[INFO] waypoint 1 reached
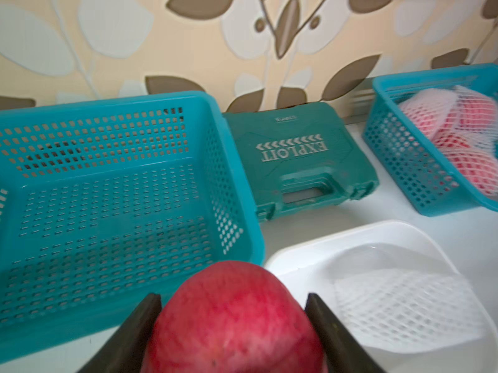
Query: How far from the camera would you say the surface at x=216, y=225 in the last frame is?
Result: Its depth is about 12.0 inches.
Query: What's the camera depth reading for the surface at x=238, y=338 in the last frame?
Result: The depth is 2.6 inches.
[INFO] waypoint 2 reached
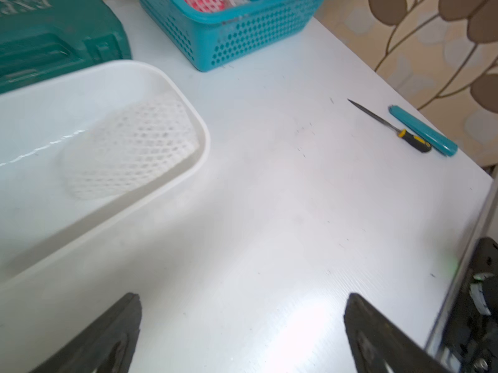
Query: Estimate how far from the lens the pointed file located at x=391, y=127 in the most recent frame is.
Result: I'd say 16.2 inches.
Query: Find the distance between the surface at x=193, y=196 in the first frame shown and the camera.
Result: Depth: 13.1 inches.
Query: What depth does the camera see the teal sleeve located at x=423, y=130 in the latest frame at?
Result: About 16.2 inches.
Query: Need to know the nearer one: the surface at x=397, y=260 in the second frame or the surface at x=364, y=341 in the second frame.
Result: The surface at x=364, y=341 in the second frame is closest.
